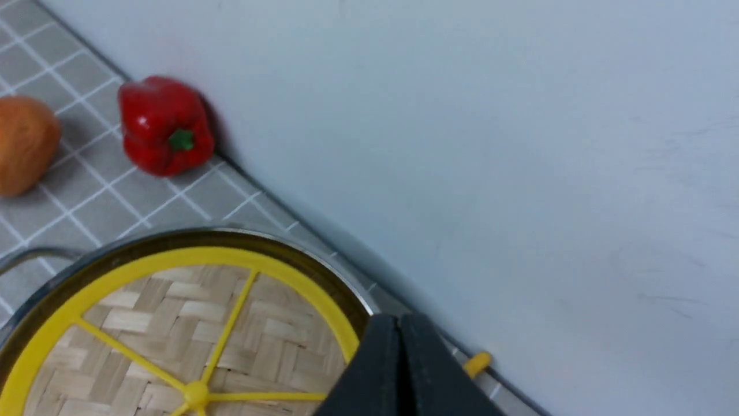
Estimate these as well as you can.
* **camera depth of point x=390, y=333 (m):** 0.10
* **depth of point x=421, y=127 (m):** 0.33
* **spatial distance point x=390, y=333 to point x=14, y=159 (m):** 0.49
* **estimated depth of point x=680, y=58 (m):** 0.20
* **point x=14, y=159 distance from viewpoint (m):** 0.46
* **spatial distance point x=513, y=301 to point x=680, y=58 (m):** 0.23
* **true distance point x=421, y=127 to point x=370, y=48 (m):** 0.06
